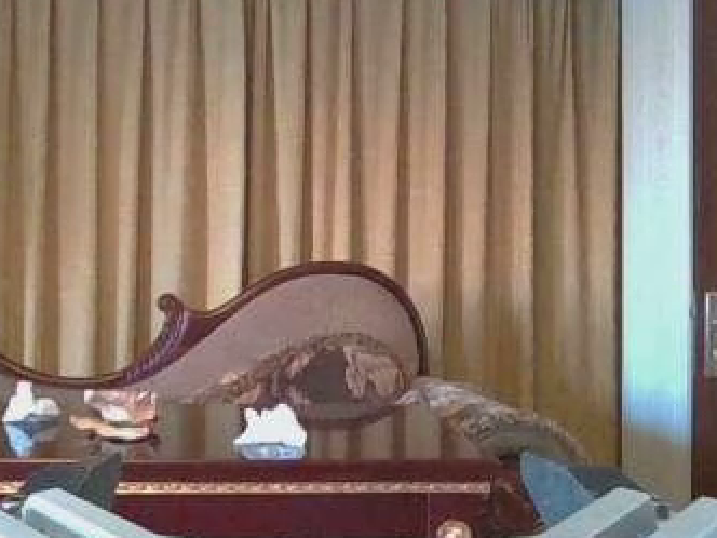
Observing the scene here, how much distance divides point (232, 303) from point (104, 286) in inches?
27.66

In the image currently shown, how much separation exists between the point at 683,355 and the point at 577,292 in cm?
87.0

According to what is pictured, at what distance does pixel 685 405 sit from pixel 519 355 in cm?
87.7

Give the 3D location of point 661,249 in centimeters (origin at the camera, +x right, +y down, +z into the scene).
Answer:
(93.1, -6.0, 270.0)

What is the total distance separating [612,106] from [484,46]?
1.804 feet

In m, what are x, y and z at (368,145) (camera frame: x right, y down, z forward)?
(0.033, -0.476, 3.287)

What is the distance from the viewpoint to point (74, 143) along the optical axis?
307.6 centimetres

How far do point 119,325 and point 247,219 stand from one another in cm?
62.1

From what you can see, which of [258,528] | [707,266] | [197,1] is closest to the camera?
[258,528]

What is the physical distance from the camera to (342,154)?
3.261m

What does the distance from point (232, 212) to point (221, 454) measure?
2.124m

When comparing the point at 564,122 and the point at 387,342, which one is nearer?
the point at 387,342

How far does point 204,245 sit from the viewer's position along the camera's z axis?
316.4 centimetres

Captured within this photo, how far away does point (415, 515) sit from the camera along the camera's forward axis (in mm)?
1064

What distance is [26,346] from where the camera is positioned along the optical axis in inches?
119.35

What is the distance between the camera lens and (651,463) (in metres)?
2.733

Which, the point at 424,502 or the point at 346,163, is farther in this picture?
the point at 346,163

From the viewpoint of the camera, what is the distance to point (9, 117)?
119.60 inches

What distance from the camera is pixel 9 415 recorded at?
1.216m

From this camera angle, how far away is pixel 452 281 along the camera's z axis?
332.2 cm

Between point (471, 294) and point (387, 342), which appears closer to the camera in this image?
point (387, 342)

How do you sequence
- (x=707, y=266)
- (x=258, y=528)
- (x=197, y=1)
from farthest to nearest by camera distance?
(x=197, y=1)
(x=707, y=266)
(x=258, y=528)

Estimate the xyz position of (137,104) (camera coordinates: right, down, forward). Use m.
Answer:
(-0.832, -0.618, 3.119)
